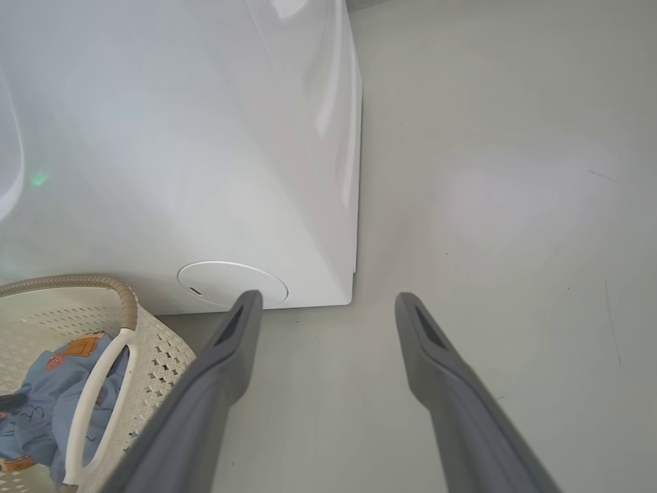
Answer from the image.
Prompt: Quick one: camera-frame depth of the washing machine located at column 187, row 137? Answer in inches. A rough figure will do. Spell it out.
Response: Seven inches.

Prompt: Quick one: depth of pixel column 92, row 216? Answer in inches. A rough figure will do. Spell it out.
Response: Ten inches.

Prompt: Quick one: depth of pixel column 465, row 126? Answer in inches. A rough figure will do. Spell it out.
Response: Nineteen inches.

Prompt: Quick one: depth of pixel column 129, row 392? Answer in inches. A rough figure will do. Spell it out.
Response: Ten inches.

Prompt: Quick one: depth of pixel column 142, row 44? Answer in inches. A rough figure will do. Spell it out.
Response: Five inches.

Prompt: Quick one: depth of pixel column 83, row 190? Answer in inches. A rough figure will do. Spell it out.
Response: Nine inches.

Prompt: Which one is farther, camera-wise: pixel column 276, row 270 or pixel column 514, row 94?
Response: Pixel column 514, row 94.

